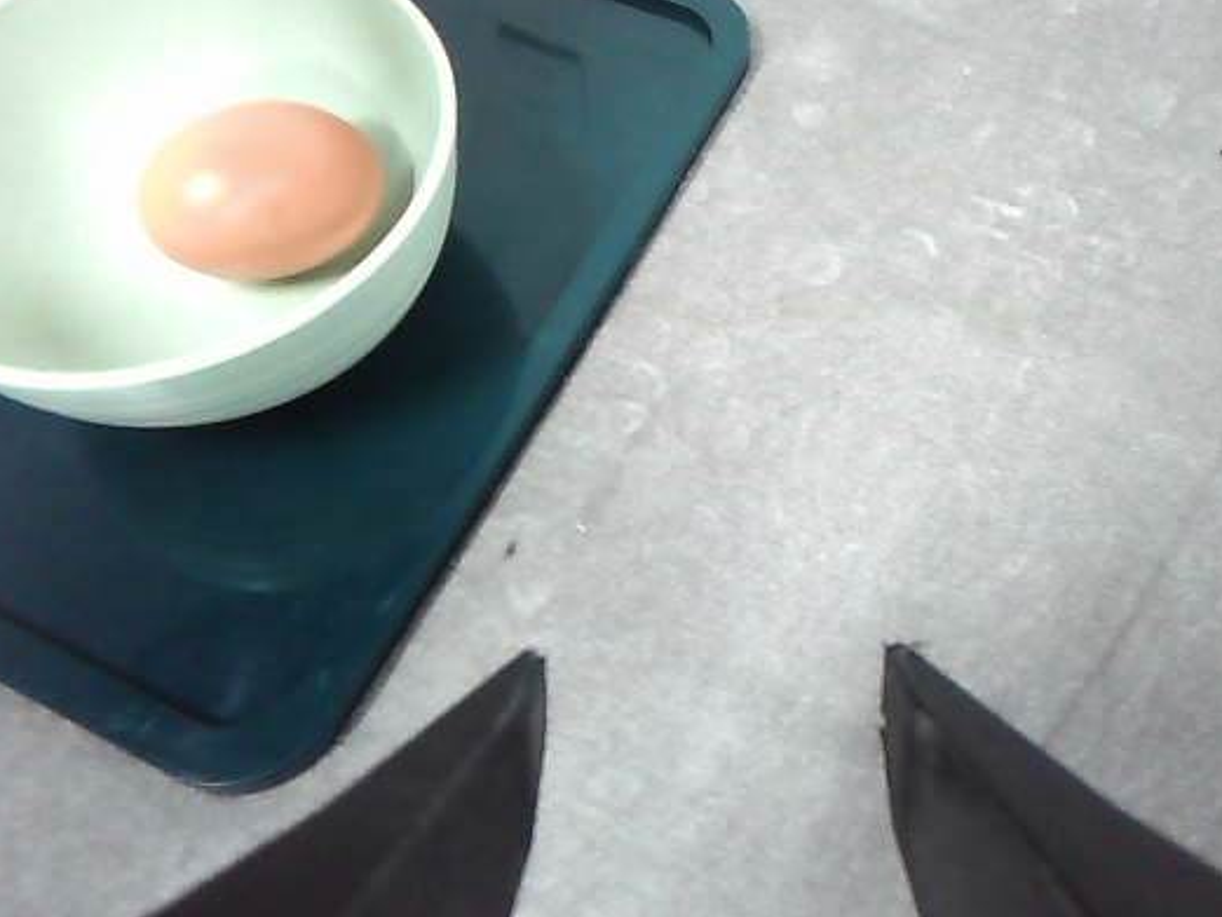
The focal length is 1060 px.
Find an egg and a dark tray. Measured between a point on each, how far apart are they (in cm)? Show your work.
Egg: pixel (263, 186), depth: about 25.8 cm
Dark tray: pixel (198, 589), depth: about 24.9 cm
Gap across the image: about 9.7 cm
Depth gap = 25.8 - 24.9 = 0.9 cm
Total distance = sqrt(gap across the image^2 + depth gap^2) = sqrt(9.7^2 + 0.9^2) = 9.7 cm
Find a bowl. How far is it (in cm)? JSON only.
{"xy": [76, 69], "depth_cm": 26.9}
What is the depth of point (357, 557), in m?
0.253
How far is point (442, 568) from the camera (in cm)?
25.4
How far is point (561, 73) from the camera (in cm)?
32.6
